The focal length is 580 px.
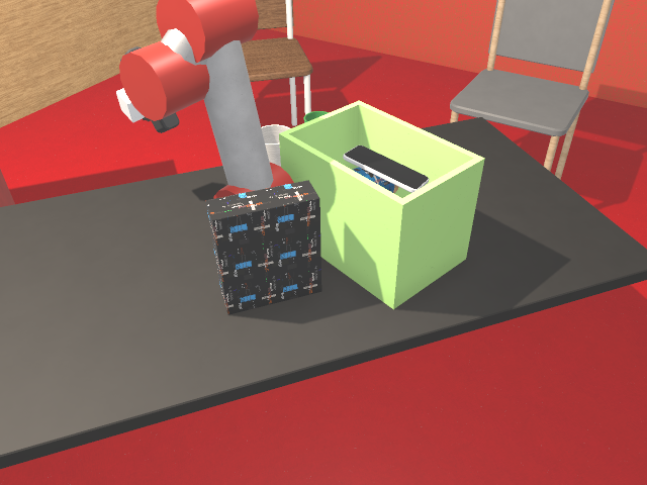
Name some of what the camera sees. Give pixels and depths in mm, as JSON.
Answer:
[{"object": "phone", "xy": [386, 168], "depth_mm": 1025}, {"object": "box", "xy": [267, 245], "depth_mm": 930}]

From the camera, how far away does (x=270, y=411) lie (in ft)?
5.54

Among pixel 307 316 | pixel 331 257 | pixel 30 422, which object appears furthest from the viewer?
pixel 331 257

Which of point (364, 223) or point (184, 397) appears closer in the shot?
point (184, 397)

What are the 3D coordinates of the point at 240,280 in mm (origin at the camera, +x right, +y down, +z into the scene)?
(-137, 62, 955)

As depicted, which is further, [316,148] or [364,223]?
[316,148]

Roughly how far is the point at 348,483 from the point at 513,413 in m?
0.53

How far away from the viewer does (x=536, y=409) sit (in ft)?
5.52

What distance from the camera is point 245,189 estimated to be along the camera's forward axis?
988 mm

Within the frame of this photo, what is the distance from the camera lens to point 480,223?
3.893 ft

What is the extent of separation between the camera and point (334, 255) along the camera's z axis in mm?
1072

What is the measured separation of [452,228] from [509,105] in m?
1.37

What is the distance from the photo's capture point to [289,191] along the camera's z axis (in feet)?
3.03

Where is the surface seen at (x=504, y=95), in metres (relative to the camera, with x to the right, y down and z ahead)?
(0.708, -0.574, 2.262)

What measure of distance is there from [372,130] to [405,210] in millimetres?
307

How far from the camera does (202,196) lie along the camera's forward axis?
50.26 inches

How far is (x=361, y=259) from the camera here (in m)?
1.01

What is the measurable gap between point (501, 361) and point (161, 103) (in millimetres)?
1383
